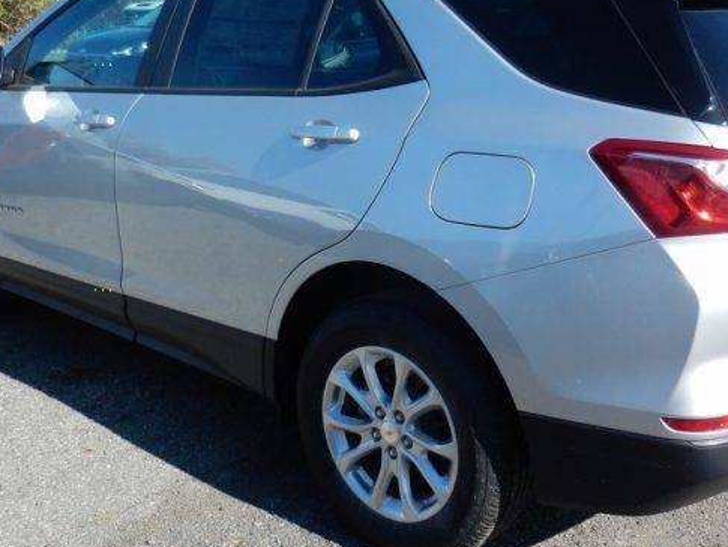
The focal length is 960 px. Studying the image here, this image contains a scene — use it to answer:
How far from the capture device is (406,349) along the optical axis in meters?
2.73

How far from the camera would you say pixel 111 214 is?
12.0 ft

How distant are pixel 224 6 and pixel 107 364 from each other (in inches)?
71.7

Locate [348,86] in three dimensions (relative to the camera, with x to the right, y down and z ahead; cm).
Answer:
(-5, -58, 293)

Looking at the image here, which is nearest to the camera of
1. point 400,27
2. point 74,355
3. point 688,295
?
point 688,295

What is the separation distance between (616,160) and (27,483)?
2.26 meters

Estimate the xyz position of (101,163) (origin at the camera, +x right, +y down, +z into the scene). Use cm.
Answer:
(-100, -42, 367)

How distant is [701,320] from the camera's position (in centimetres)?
226

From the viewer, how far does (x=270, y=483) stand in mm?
3422

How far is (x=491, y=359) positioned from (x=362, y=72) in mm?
967

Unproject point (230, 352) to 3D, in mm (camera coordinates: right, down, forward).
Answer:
(-458, 269, 3352)

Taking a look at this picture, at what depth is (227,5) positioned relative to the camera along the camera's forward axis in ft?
11.3

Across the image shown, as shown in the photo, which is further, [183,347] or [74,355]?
[74,355]

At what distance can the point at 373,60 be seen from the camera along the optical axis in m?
2.91

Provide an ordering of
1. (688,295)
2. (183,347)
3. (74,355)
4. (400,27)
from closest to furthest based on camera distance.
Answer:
1. (688,295)
2. (400,27)
3. (183,347)
4. (74,355)

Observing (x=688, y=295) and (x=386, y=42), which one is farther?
(x=386, y=42)

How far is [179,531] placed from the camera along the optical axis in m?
3.10

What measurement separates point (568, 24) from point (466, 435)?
1.15m

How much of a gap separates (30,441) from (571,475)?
2.10 meters

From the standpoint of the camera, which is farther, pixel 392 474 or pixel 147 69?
pixel 147 69

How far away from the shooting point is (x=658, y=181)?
2.30 metres

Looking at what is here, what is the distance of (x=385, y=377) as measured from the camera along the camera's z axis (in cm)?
291

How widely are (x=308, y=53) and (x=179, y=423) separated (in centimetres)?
161
